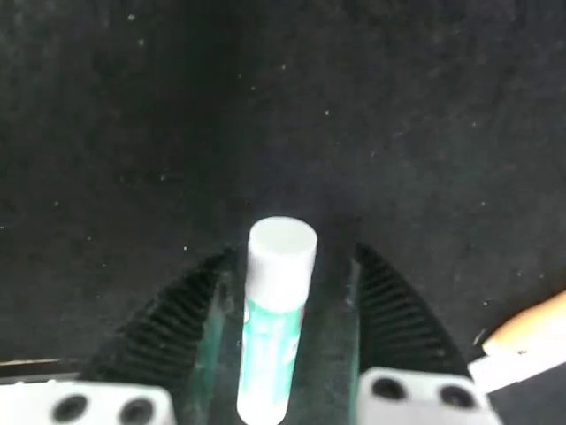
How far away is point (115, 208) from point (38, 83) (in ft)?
0.136

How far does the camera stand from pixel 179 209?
0.422 ft

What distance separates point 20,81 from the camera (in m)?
0.111

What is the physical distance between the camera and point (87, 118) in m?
0.115

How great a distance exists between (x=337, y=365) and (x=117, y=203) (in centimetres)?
10.3

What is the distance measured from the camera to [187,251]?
137mm

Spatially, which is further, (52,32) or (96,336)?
(96,336)

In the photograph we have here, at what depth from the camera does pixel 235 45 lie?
10.3cm

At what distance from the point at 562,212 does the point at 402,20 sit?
0.248 feet

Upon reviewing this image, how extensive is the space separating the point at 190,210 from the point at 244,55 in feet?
0.167

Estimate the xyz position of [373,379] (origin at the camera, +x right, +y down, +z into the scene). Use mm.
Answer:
(19, 33, 78)

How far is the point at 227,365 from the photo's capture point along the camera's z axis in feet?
0.531

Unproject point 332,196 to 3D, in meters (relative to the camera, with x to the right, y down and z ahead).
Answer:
(0.017, -0.003, 0.123)

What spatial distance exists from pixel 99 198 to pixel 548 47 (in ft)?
0.435

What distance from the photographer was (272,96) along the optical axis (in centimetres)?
10.9

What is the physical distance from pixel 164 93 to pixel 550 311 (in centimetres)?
13.6

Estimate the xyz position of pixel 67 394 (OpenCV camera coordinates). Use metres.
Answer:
(-0.038, 0.034, 0.074)

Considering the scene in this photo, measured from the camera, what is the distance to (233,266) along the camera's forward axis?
4.82 inches

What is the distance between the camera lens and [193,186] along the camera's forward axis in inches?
4.89

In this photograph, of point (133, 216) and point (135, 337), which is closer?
point (135, 337)
